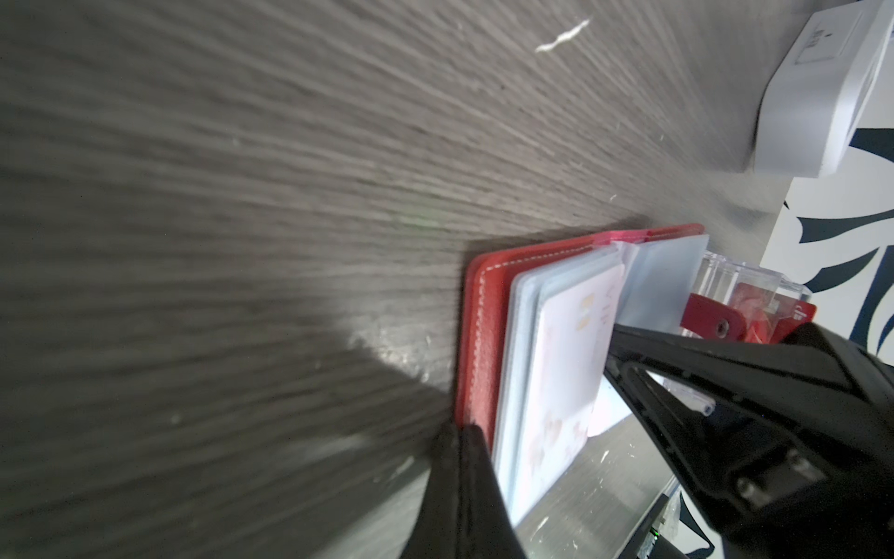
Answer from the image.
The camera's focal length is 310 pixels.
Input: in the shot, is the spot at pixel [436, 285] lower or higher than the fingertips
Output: higher
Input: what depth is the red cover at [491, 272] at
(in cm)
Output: 7.9
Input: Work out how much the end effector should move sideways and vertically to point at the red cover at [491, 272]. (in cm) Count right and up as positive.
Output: 1.0, 5.2
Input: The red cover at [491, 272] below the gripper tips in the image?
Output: no
